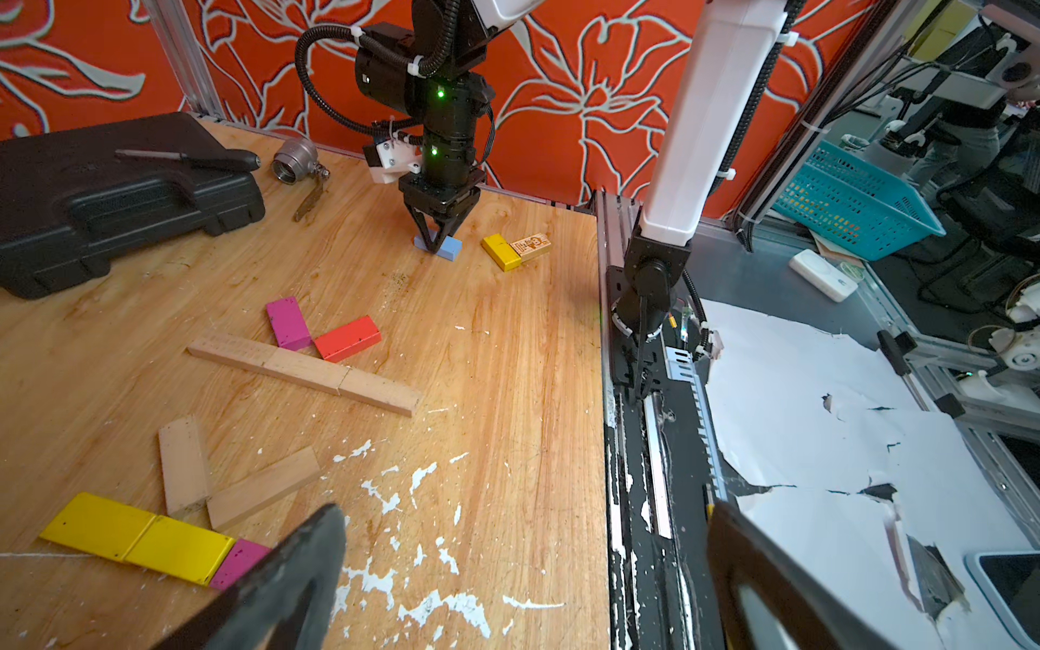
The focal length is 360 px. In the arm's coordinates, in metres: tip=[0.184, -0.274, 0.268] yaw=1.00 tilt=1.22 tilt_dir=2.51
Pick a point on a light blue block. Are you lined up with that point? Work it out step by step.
Light blue block: pixel (449, 251)
Where the gripper would land if it went straight down: (472, 620)
Gap right in the image ≈ -0.068 m
Gap up in the image ≈ 0.378 m
Image right, in the arm's axes = (cos(yaw), sin(yaw)) = (cos(1.00), sin(1.00)) = (0.540, 0.841)
Image up, in the arm's axes = (-sin(yaw), cos(yaw)) = (-0.841, 0.540)
Move = gap right × image right + gap up × image up = -0.068 × (0.540, 0.841) + 0.378 × (-0.841, 0.540) = (-0.355, 0.147) m
Target = tip + move = (0.184, -0.274) + (-0.355, 0.147) = (-0.171, -0.127) m
Distance to move = √((-0.355)² + 0.147²) = 0.384 m
Lined up (within 0.02 m)? 0.384 ≥ 0.02, so no
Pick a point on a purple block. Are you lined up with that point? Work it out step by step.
Purple block: pixel (283, 310)
Where the gripper would land if it went straight down: (472, 620)
Gap right in the image ≈ -0.231 m
Gap up in the image ≈ 0.247 m
Image right, in the arm's axes = (cos(yaw), sin(yaw)) = (cos(1.00), sin(1.00)) = (0.540, 0.841)
Image up, in the arm's axes = (-sin(yaw), cos(yaw)) = (-0.841, 0.540)
Move = gap right × image right + gap up × image up = -0.231 × (0.540, 0.841) + 0.247 × (-0.841, 0.540) = (-0.332, -0.061) m
Target = tip + move = (0.184, -0.274) + (-0.332, -0.061) = (-0.148, -0.335) m
Distance to move = √((-0.332)² + (-0.061)²) = 0.338 m
Lined up (within 0.02 m)? 0.338 ≥ 0.02, so no
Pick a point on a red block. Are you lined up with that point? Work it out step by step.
Red block: pixel (348, 339)
Where the gripper would land if it went straight down: (472, 620)
Gap right in the image ≈ -0.155 m
Gap up in the image ≈ 0.220 m
Image right, in the arm's axes = (cos(yaw), sin(yaw)) = (cos(1.00), sin(1.00)) = (0.540, 0.841)
Image up, in the arm's axes = (-sin(yaw), cos(yaw)) = (-0.841, 0.540)
Move = gap right × image right + gap up × image up = -0.155 × (0.540, 0.841) + 0.220 × (-0.841, 0.540) = (-0.269, -0.012) m
Target = tip + move = (0.184, -0.274) + (-0.269, -0.012) = (-0.085, -0.286) m
Distance to move = √((-0.269)² + (-0.012)²) = 0.269 m
Lined up (within 0.02 m)? 0.269 ≥ 0.02, so no
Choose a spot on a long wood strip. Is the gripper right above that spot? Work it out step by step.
Long wood strip: pixel (283, 477)
Where the gripper would land if it went straight down: (472, 620)
Gap right in the image ≈ -0.165 m
Gap up in the image ≈ 0.084 m
Image right, in the arm's axes = (cos(yaw), sin(yaw)) = (cos(1.00), sin(1.00)) = (0.540, 0.841)
Image up, in the arm's axes = (-sin(yaw), cos(yaw)) = (-0.841, 0.540)
Move = gap right × image right + gap up × image up = -0.165 × (0.540, 0.841) + 0.084 × (-0.841, 0.540) = (-0.160, -0.093) m
Target = tip + move = (0.184, -0.274) + (-0.160, -0.093) = (0.024, -0.367) m
Distance to move = √((-0.160)² + (-0.093)²) = 0.185 m
Lined up (within 0.02 m)? 0.185 ≥ 0.02, so no
